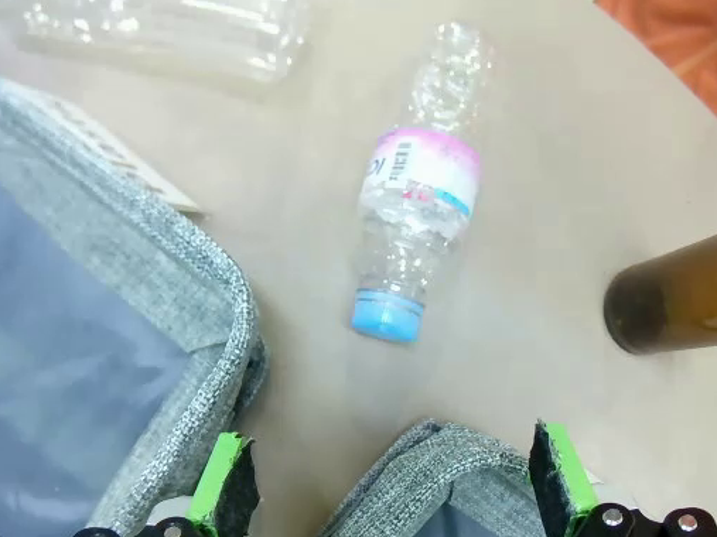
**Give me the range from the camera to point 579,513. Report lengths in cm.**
It's roughly 9.9 cm from the lens.

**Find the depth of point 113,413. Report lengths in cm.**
The camera is 23.3 cm from point 113,413.

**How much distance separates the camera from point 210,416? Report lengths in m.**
0.157 m.

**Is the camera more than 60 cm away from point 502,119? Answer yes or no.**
no

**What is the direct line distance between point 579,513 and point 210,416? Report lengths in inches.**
It comes to 4.5 in.

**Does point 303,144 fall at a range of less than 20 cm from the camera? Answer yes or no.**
no

